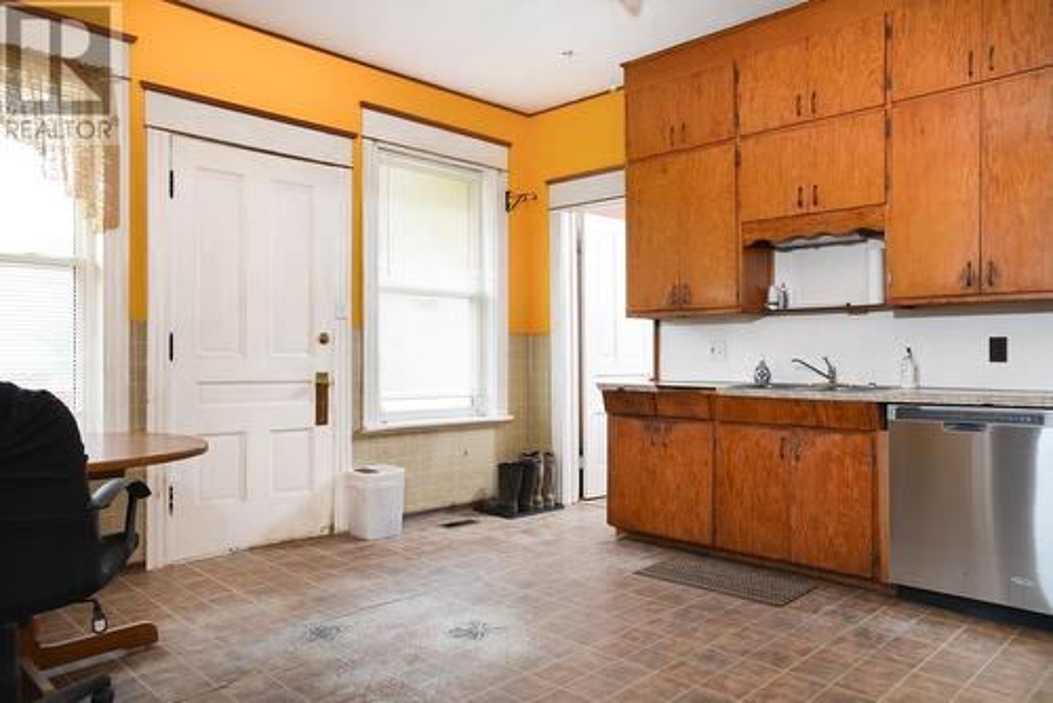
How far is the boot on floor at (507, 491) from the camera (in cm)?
514.8
